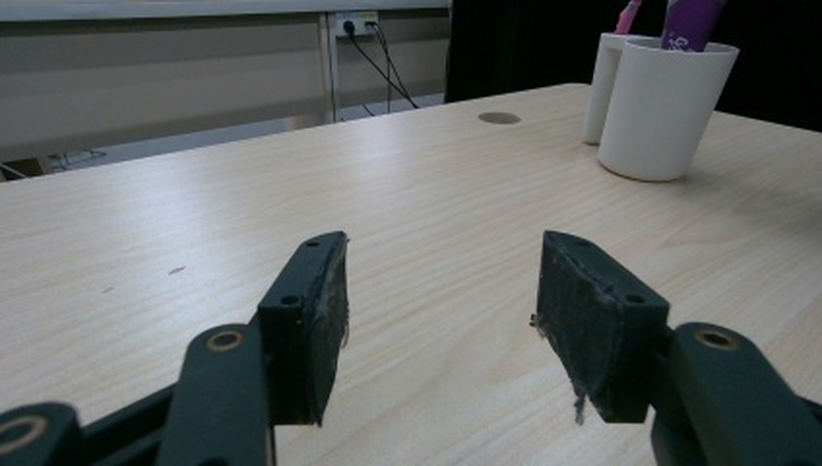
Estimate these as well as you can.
What would you say the width of the cup is, in mm? Roughly is fine. Digits only.
Answer:
101
depth from camera for the cup
I need it in mm. Roughly is fine. Digits only.
Answer:
297
